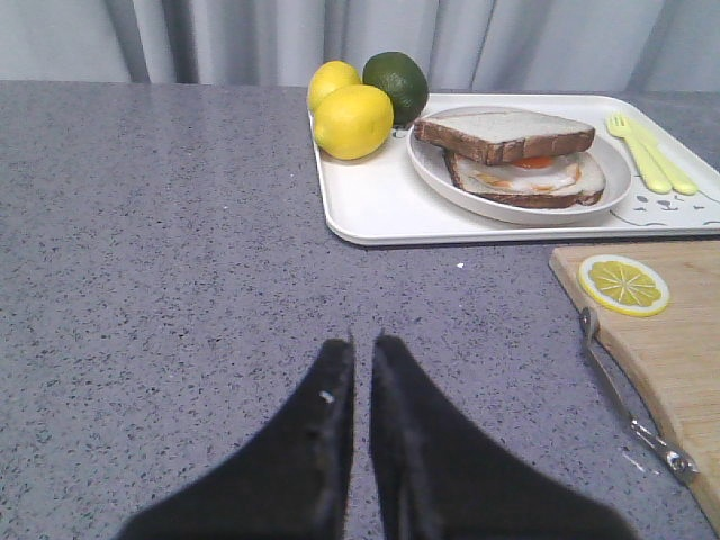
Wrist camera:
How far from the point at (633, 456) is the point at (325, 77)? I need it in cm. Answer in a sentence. The point at (325, 77) and the point at (633, 456) are 41 centimetres apart.
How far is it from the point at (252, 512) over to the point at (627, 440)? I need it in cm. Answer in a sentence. In the real scene, the point at (252, 512) and the point at (627, 440) are separated by 30 centimetres, point to point.
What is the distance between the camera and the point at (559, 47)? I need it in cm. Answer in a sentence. In this image, the depth of the point at (559, 47) is roughly 74 centimetres.
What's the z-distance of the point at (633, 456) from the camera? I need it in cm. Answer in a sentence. In this image, the depth of the point at (633, 456) is roughly 29 centimetres.
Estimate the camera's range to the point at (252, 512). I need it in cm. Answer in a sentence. The estimated depth of the point at (252, 512) from the camera is 6 centimetres.
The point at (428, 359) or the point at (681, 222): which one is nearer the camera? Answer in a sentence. Between the point at (428, 359) and the point at (681, 222), the one that comes first in depth is the point at (428, 359).
